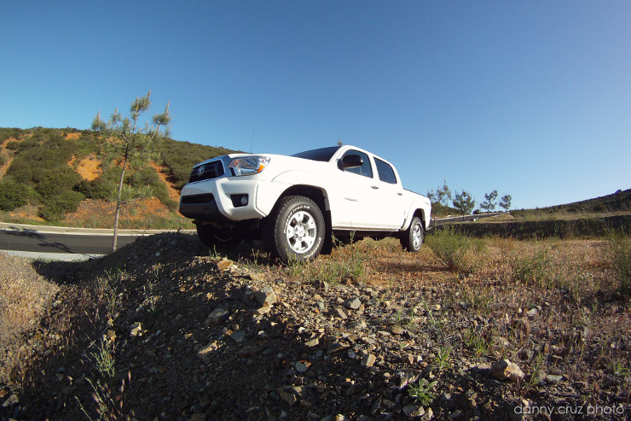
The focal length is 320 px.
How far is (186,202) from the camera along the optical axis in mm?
4406

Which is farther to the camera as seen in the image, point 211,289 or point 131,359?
point 211,289

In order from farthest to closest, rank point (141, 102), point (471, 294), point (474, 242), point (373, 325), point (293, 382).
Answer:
point (141, 102) > point (474, 242) > point (471, 294) > point (373, 325) > point (293, 382)

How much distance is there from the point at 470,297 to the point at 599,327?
934mm

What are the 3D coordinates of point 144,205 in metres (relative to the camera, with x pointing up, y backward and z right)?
(0.44, -27.70, -14.79)

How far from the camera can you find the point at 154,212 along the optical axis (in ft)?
89.7

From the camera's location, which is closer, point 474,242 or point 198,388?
point 198,388

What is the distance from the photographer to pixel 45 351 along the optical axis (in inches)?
131

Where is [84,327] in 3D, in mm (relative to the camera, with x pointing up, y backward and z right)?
(-1302, -3570, -2572)

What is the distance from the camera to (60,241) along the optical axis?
13789mm

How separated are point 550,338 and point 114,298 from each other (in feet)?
14.0

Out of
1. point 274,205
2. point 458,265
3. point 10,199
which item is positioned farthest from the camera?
point 10,199

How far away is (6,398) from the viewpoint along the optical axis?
2799mm

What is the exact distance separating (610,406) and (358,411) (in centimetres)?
123

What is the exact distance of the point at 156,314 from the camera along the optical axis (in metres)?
3.28

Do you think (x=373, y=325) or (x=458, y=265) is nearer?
(x=373, y=325)

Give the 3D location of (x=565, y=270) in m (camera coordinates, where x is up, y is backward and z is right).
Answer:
(-0.80, -4.32, 3.37)

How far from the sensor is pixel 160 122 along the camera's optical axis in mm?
10250

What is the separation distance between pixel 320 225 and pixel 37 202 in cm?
3001

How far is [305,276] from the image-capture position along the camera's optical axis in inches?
147

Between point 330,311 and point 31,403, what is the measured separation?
2.66 m

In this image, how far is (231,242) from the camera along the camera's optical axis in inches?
208

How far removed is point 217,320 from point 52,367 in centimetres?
177
